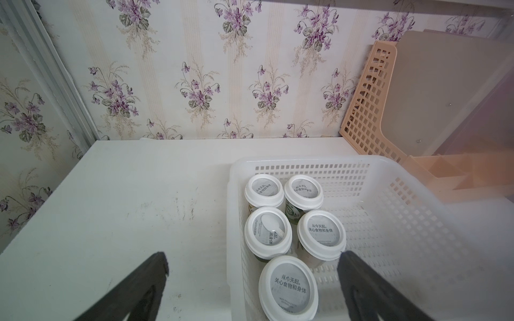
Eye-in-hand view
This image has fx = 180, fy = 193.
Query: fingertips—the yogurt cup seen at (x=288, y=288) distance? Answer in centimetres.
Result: 16.2 cm.
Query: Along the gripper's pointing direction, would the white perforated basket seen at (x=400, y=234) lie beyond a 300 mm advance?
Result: No.
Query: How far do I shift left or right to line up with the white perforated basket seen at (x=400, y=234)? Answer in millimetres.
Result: Right: 281 mm.
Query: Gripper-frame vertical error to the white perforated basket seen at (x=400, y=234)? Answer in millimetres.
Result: Down: 190 mm.
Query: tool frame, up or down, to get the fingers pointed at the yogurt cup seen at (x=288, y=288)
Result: Down.
